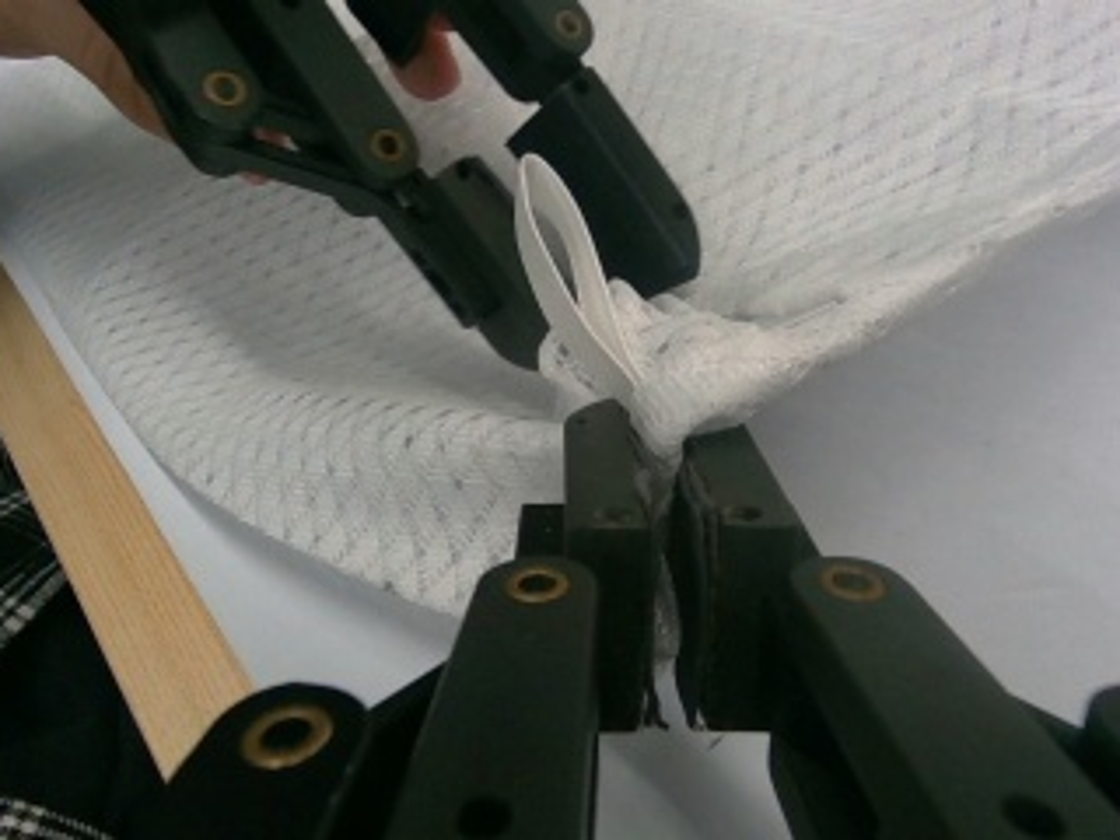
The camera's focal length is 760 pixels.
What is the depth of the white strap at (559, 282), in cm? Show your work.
Physical span: about 1.0 cm
Opposite edges: (533, 292), (599, 267)
Span in the image = sqrt((599 - 533)^2 + (292 - 267)^2) = 71 px
Depth = focal length * physical span / span in the image = 760 * 1.0 / 71 = 10.7 cm
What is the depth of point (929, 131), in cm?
15.6
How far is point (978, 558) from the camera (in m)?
0.13
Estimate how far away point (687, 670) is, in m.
0.08
